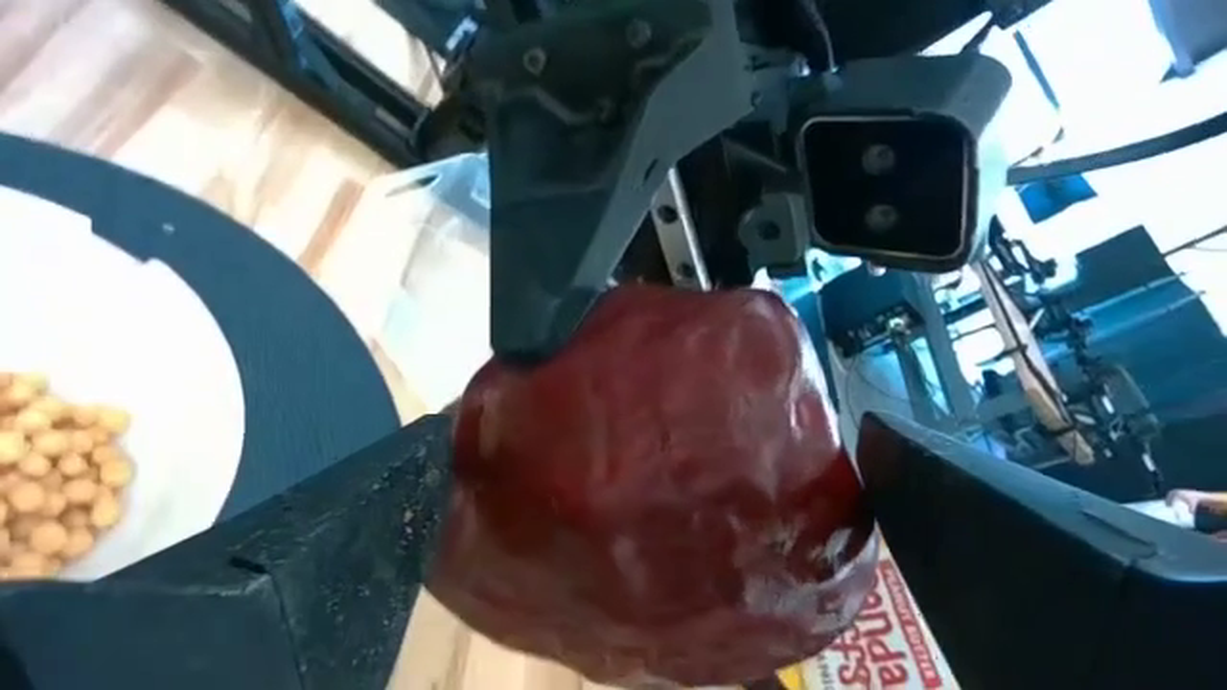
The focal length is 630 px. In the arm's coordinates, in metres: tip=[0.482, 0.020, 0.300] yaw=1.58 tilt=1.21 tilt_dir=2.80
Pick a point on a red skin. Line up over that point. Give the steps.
Red skin: at (652, 489)
Spot straight below the gripper: (669, 448)
Gap right in the picture ≈ -0.012 m
Gap up in the picture ≈ -0.015 m
Picture right, in the arm's axes = (cos(yaw), sin(yaw)) = (cos(1.58), sin(1.58)) = (-0.009, 1.000)
Picture up, in the arm's axes = (-sin(yaw), cos(yaw)) = (-1.000, -0.009)
Move = gap right · picture right + gap up · picture up = -0.012 · (-0.009, 1.000) + (-0.015) · (-1.000, -0.009) = (0.015, -0.012) m
Goal = tip + move = (0.482, 0.020) + (0.015, -0.012) = (0.497, 0.008) m
Length of the move = √(0.015² + (-0.012)²) = 0.019 m
Lined up to begin with (within 0.02 m)? 0.019 < 0.02, so yes
